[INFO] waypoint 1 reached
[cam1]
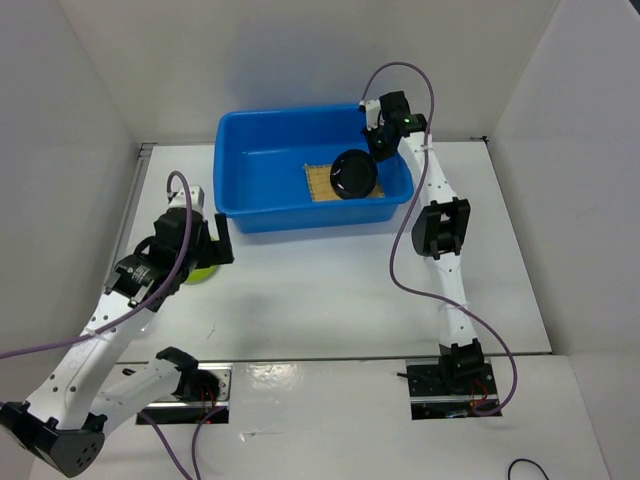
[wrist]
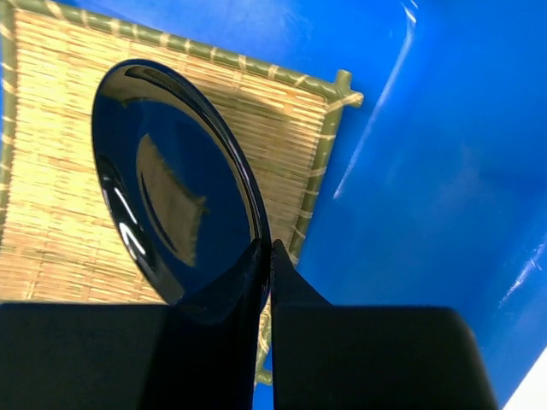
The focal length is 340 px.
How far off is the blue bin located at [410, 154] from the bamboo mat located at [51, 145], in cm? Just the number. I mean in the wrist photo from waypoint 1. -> 23.9
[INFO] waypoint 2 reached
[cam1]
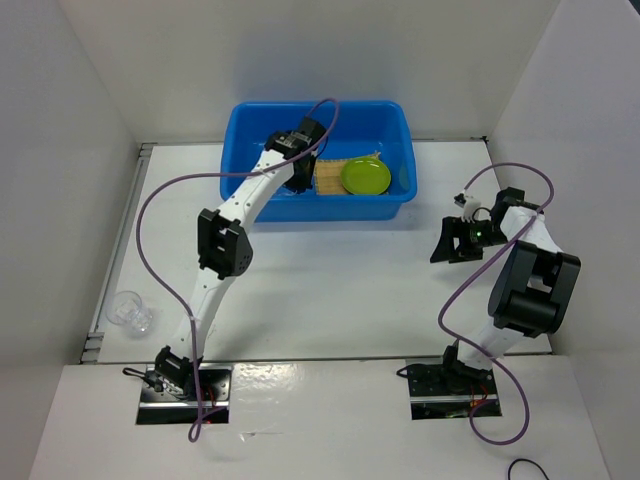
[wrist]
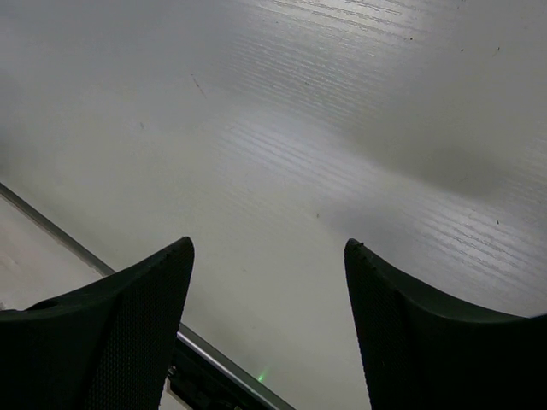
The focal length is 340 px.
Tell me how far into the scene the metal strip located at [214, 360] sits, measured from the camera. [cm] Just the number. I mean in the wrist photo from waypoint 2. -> 33.1
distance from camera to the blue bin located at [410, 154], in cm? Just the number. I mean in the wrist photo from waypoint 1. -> 22.2
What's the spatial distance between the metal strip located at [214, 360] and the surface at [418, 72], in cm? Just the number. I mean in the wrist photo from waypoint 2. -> 30.8
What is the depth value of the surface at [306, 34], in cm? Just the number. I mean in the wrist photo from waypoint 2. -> 17.3
